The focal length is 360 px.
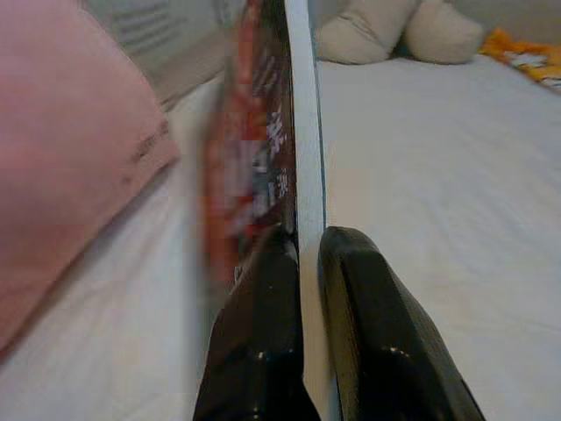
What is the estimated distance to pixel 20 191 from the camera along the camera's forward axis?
0.25m

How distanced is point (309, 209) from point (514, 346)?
0.26 meters

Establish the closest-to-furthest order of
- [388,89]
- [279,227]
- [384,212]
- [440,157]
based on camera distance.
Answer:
[279,227]
[384,212]
[440,157]
[388,89]

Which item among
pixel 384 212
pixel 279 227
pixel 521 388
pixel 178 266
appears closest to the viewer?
pixel 279 227

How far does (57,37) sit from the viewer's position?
31.4cm

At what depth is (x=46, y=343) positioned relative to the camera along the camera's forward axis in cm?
25.4

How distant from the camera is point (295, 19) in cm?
11.9

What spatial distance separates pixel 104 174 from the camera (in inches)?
12.83

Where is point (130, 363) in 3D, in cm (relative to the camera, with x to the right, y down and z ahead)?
(-10.2, 10.4, 24.3)

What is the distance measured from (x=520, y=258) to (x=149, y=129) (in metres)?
0.41

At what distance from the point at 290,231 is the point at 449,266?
0.29 metres

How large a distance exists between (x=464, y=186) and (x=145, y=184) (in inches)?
15.78

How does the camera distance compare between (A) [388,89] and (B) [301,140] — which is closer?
(B) [301,140]

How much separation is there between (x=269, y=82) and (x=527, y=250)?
353 millimetres

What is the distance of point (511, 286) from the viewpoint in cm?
31.9

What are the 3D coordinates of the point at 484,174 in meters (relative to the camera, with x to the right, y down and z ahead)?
(0.282, -0.048, 0.491)

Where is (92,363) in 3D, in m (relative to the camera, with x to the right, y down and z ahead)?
(-0.127, 0.104, 0.243)

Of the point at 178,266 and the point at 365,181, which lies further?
the point at 365,181

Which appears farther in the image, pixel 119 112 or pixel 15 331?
pixel 119 112

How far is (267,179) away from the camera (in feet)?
0.42

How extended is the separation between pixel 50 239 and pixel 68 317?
61mm

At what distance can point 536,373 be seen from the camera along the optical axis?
252 millimetres

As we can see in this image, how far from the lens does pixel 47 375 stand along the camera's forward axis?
23.6 centimetres
